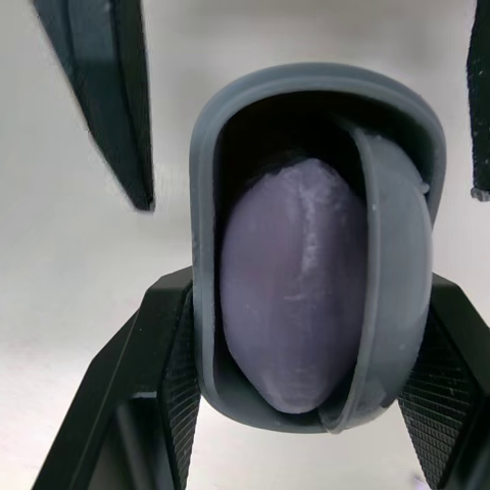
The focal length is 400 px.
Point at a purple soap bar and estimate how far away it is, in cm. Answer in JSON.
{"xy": [293, 271], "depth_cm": 5.6}
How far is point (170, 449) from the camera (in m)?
0.061
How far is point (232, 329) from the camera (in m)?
0.066
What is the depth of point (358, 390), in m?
0.061
